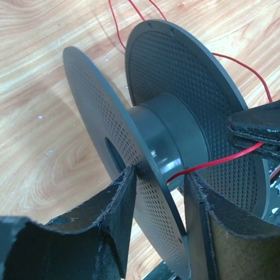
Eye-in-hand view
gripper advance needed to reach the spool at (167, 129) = 4 cm
